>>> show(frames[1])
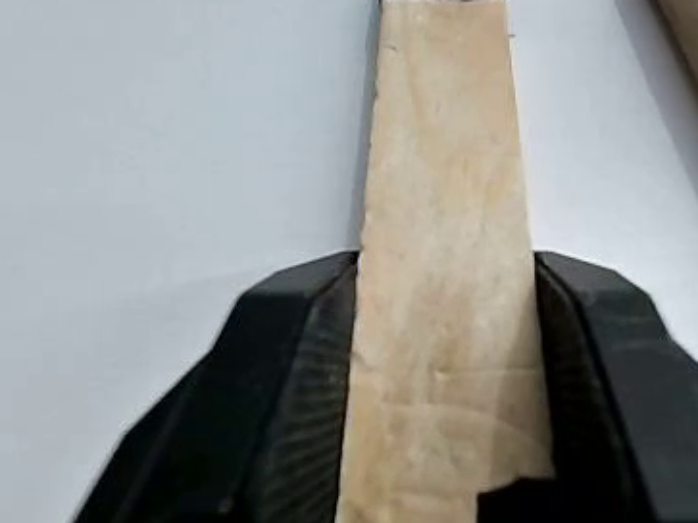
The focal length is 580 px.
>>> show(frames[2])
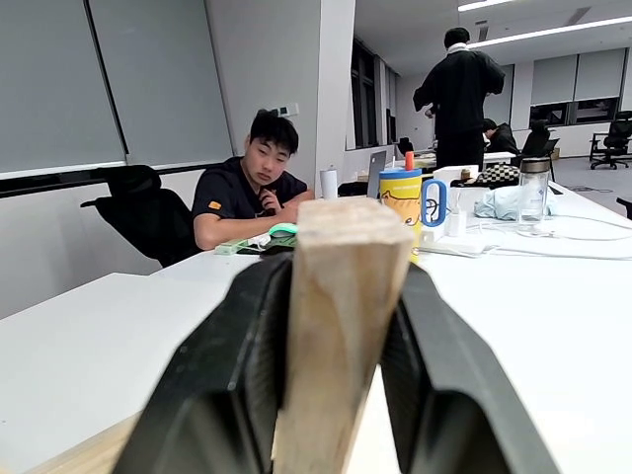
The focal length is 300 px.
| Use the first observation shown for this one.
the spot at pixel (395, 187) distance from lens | 9.9 centimeters. |
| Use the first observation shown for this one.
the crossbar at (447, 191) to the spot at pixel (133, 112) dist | 7.5 centimeters. |
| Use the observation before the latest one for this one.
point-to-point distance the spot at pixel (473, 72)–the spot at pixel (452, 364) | 5.9 centimeters. |
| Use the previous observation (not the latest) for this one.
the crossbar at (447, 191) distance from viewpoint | 9.7 centimeters. |
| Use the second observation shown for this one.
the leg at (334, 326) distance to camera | 6.9 centimeters. |
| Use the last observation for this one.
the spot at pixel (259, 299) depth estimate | 6.6 centimeters. |
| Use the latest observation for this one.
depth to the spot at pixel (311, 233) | 6.4 centimeters. |
